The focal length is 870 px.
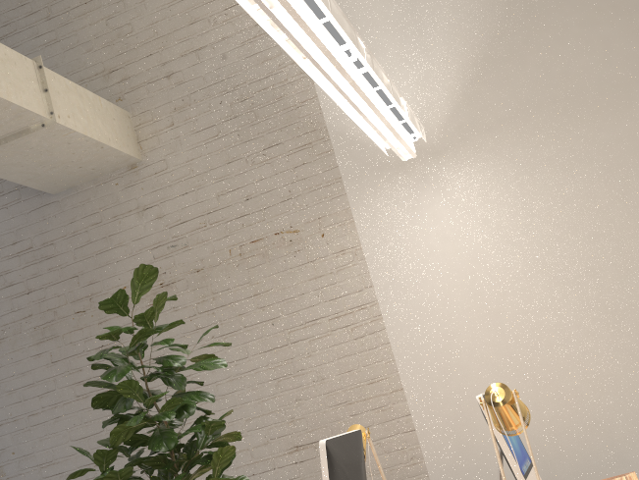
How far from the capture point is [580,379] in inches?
163

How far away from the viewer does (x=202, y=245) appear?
483cm

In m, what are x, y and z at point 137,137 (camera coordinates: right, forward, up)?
(-1.03, 5.04, 0.58)

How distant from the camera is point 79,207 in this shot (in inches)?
200

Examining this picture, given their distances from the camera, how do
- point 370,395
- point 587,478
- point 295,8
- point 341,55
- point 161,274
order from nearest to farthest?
1. point 295,8
2. point 341,55
3. point 587,478
4. point 370,395
5. point 161,274

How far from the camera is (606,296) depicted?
4.16 m

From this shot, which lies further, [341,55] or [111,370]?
[341,55]

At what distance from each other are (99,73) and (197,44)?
63cm

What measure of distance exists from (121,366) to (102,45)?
11.0 ft

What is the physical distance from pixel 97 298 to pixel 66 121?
3.69 feet

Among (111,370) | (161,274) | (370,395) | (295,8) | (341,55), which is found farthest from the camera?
(161,274)

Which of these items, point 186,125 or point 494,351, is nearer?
point 494,351

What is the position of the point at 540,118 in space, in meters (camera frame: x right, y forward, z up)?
(1.11, 4.37, 0.61)

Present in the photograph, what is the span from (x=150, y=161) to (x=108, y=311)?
2763 mm

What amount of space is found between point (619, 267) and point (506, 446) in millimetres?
1582

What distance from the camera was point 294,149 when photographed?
15.5 feet

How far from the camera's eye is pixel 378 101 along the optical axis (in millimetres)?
3511

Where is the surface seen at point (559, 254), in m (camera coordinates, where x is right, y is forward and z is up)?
(1.18, 4.25, -0.07)

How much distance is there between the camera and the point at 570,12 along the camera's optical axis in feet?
14.4

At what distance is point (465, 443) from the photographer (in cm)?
426

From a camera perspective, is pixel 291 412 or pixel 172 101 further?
pixel 172 101

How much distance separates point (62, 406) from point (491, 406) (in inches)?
121

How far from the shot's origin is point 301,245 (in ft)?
15.3
